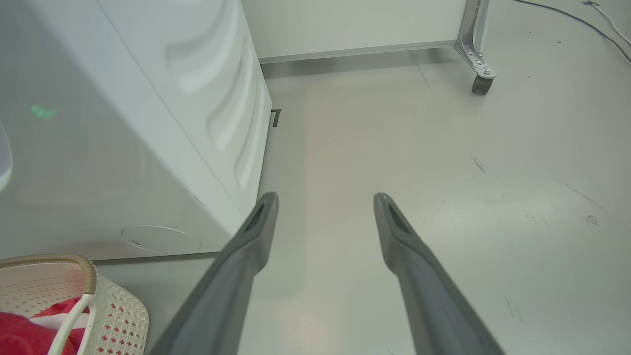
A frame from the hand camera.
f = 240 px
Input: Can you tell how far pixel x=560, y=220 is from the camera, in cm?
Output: 39.2cm, roughly.
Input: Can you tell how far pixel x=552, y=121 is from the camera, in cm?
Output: 54.9cm, roughly.
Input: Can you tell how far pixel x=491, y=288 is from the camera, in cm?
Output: 33.6cm, roughly.
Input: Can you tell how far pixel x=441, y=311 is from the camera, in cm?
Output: 5.9cm, roughly.
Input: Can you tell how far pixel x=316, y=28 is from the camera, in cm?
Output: 67.1cm, roughly.
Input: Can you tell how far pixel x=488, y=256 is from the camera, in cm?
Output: 36.8cm, roughly.
